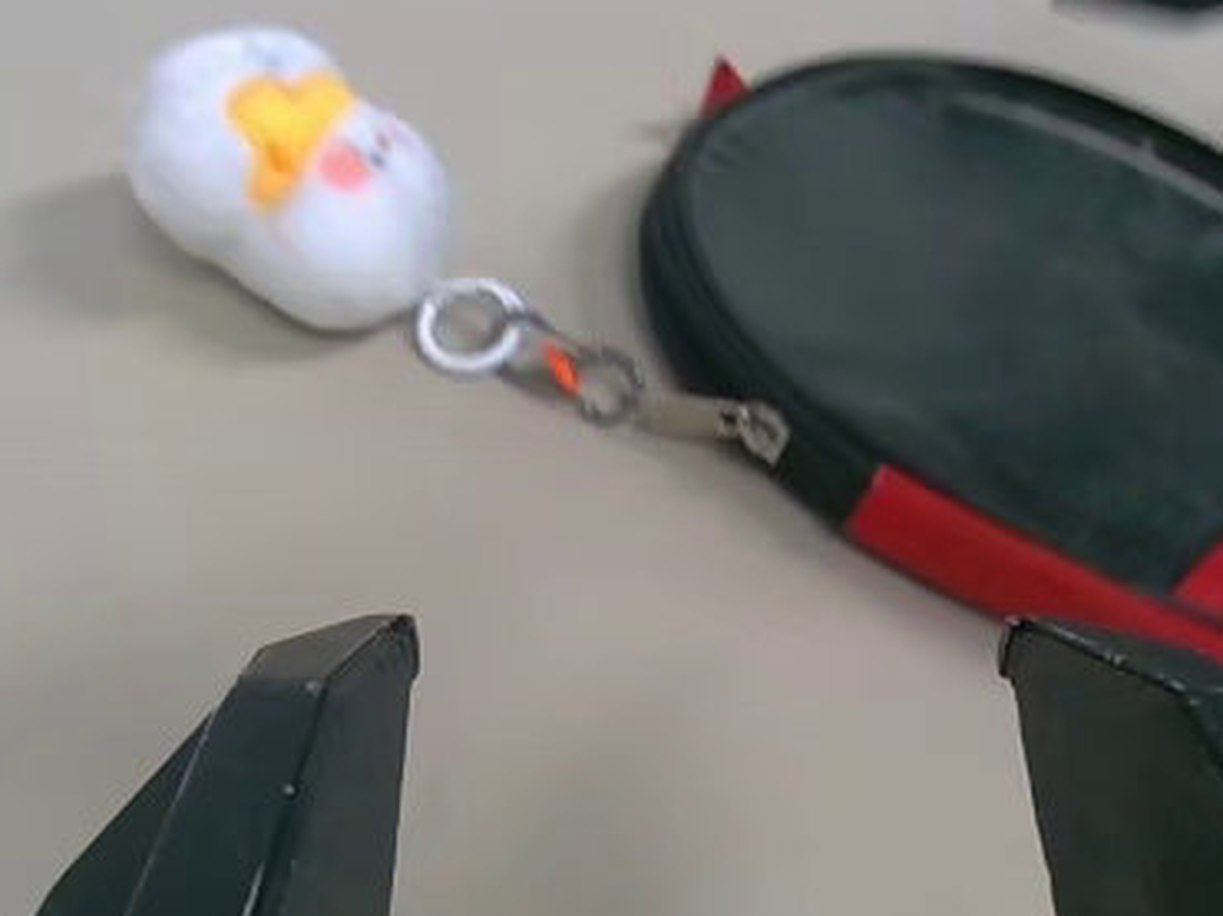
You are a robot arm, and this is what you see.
Measured across, the plush charm comes to 4.0 centimeters.
Judging from the image, the plush charm is about 6.3 centimeters long.
The plush charm lies at roughly 23.1 centimeters from the camera.
